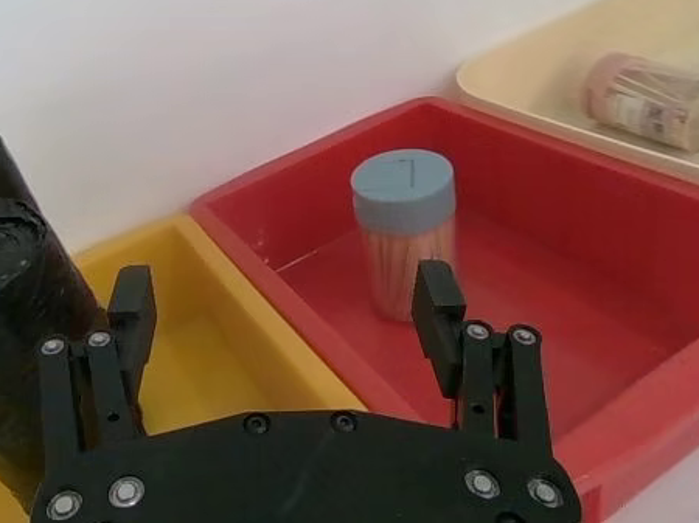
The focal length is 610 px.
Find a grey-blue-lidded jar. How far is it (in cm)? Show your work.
Location: (401, 187)
Opposite edges: (364, 239), (452, 230)
Span in pixels = √((452 − 364)² + (239 − 230)²) = 88 px
Real span ≈ 4.5 cm
Distance from the camera = focal length × real span ÷ span in pixels = 610 × 4.5 ÷ 88 = 31.2 cm
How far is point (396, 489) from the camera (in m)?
0.10
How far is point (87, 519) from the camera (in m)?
0.10
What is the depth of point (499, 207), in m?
0.39
